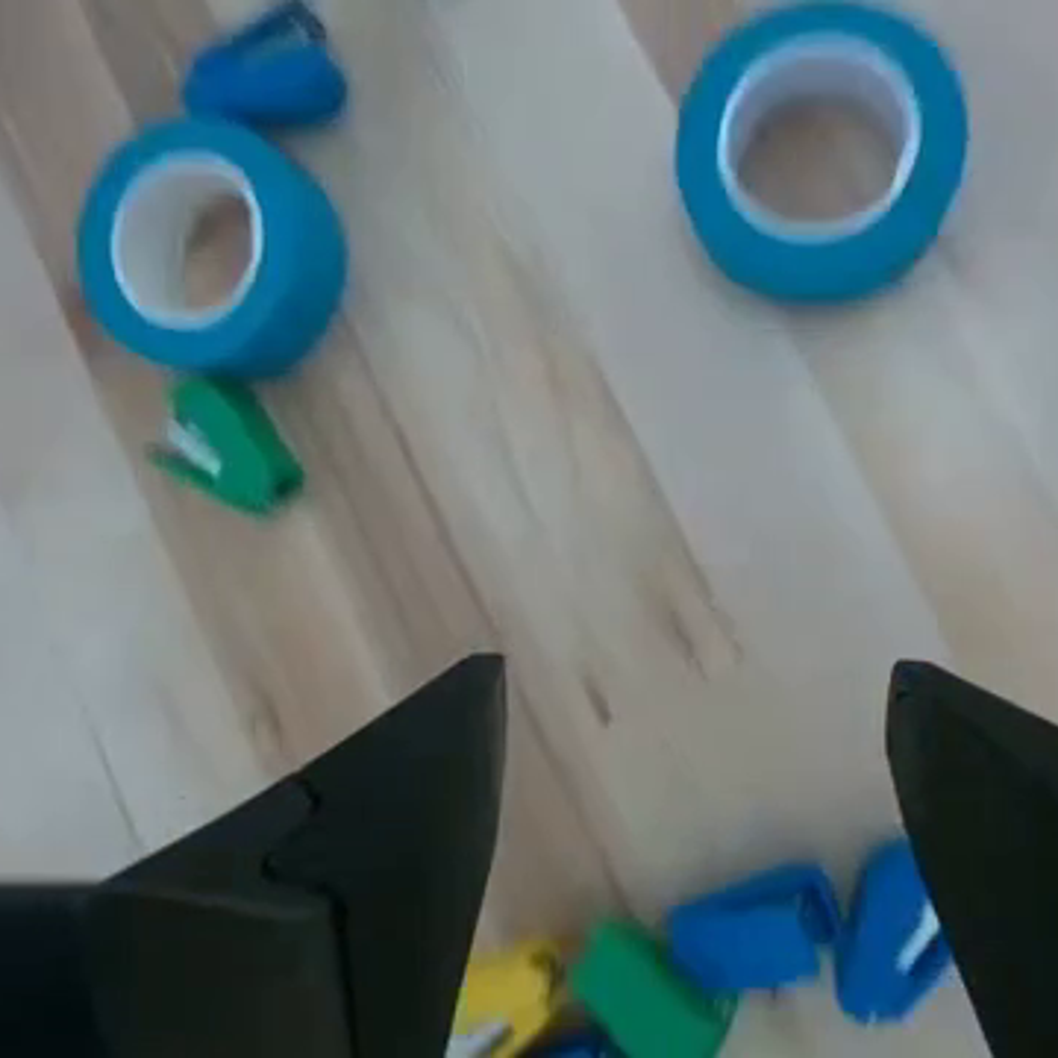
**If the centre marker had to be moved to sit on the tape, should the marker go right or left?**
right

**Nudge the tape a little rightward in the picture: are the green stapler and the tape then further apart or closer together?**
further apart

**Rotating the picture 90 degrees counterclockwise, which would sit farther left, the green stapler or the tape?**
the tape

